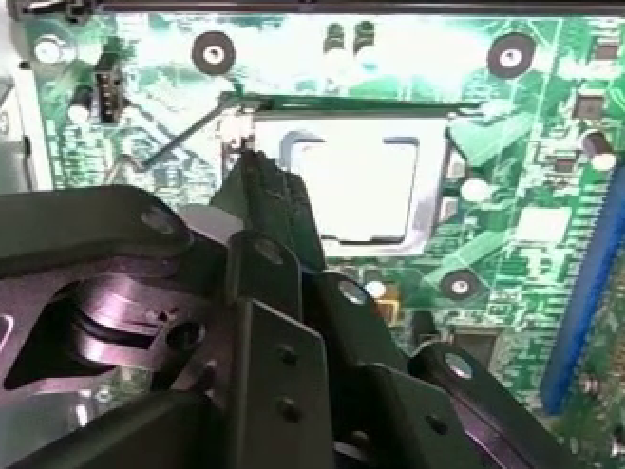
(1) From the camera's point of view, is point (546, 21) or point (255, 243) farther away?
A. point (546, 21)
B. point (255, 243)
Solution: A. point (546, 21)
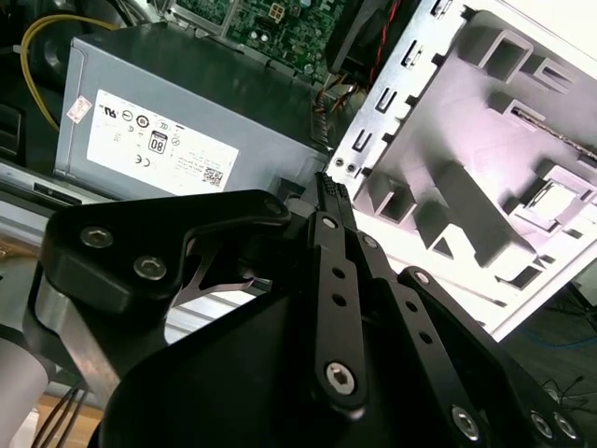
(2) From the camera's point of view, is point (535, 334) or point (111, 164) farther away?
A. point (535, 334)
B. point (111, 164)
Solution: A. point (535, 334)
